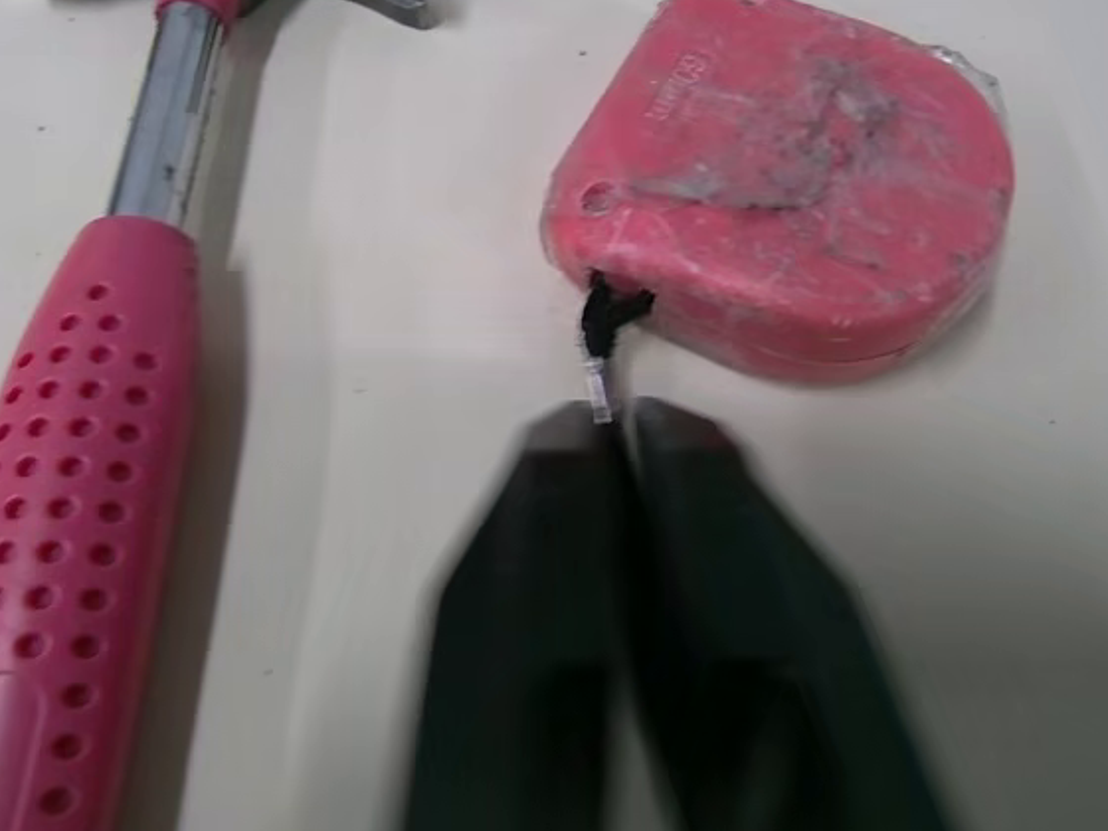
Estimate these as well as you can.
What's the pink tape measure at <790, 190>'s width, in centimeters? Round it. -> 6 centimeters
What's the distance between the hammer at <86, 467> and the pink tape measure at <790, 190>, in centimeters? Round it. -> 9 centimeters
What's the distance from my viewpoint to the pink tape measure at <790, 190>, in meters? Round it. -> 0.10 meters
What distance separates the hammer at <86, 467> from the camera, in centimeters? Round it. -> 9 centimeters
